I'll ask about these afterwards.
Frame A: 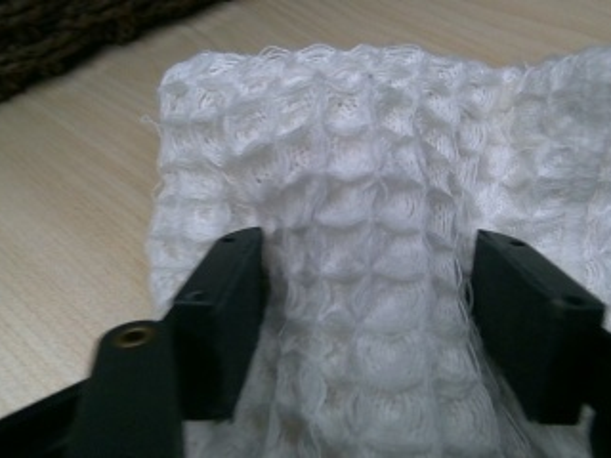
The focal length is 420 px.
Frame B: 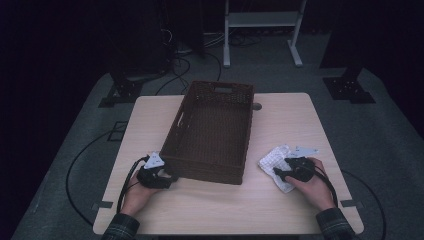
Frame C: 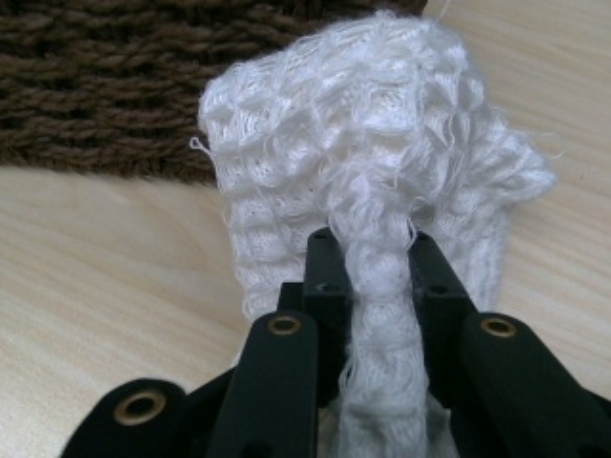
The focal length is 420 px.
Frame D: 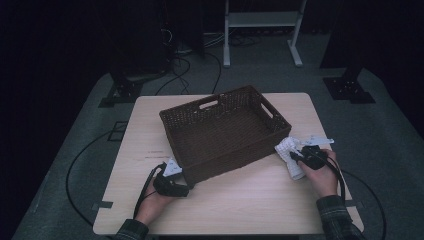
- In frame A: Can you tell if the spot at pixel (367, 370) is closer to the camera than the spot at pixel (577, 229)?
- yes
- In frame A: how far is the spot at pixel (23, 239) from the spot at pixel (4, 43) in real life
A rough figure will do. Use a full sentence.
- The straight-line distance between the spot at pixel (4, 43) and the spot at pixel (23, 239) is 7 cm.
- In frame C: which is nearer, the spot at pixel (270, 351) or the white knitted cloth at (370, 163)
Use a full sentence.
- When the spot at pixel (270, 351) and the white knitted cloth at (370, 163) are compared by distance to the camera, the closer is the spot at pixel (270, 351).
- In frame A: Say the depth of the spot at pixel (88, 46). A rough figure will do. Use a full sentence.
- The distance between the camera and the spot at pixel (88, 46) comes out to 16 cm.
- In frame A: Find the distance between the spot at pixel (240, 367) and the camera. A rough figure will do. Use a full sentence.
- The image puts the spot at pixel (240, 367) at a depth of 8 cm.
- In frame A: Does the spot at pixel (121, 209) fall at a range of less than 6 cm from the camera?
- no
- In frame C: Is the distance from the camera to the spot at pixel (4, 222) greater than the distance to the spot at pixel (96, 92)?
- yes
